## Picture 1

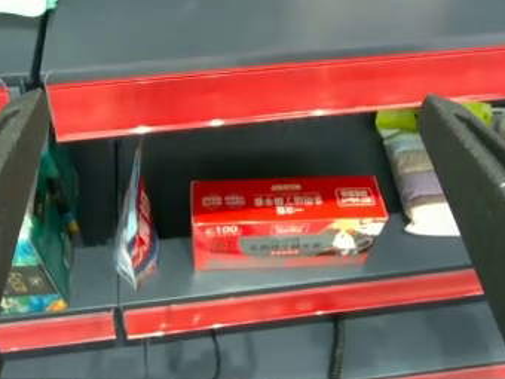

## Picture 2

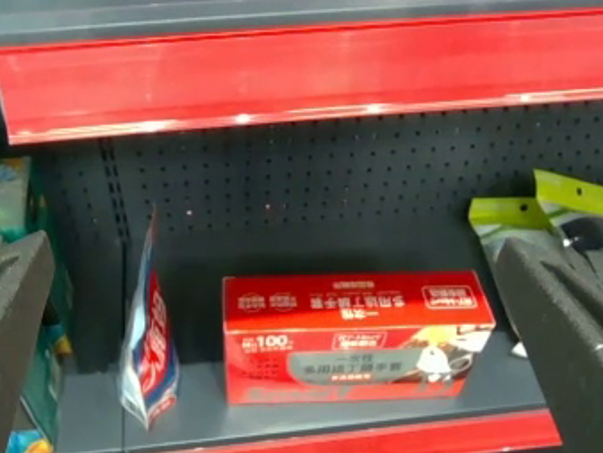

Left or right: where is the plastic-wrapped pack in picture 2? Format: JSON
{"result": "right"}
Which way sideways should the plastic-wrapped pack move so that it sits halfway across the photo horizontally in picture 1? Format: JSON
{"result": "right"}
